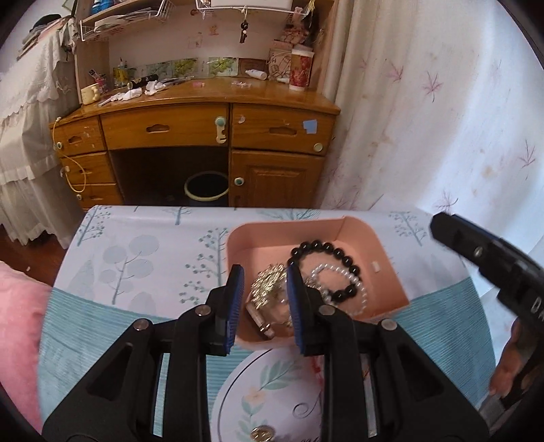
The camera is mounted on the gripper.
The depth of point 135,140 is 24.4in.
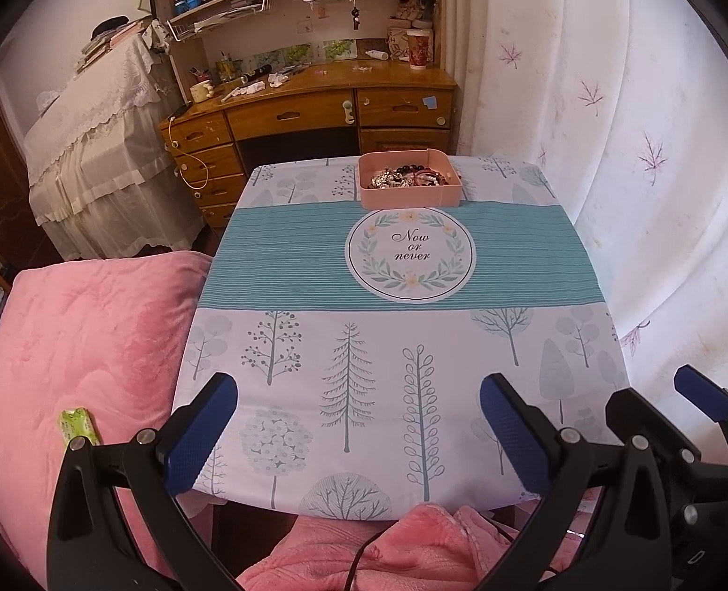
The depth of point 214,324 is 15.6in.
